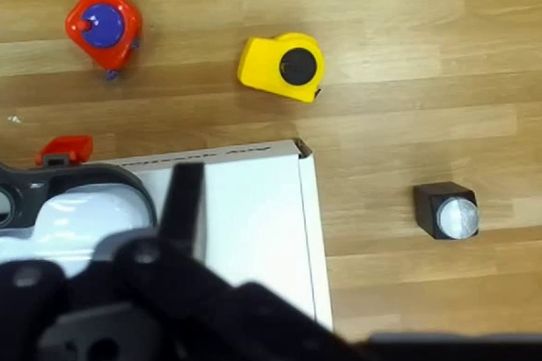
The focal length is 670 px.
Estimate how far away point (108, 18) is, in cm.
52.2
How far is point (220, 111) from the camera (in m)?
0.560
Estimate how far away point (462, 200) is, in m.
0.503
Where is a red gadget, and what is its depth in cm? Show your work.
Location: (103, 27)
Opposite edges: (83, 51), (133, 5)
Apparent size = sqrt((133 - 83)**2 + (51 - 5)**2) = 68 px
Real size ~ 5.4 cm
Depth = focal length * real size / apparent size = 670 * 5.4 / 68 = 53.2 cm
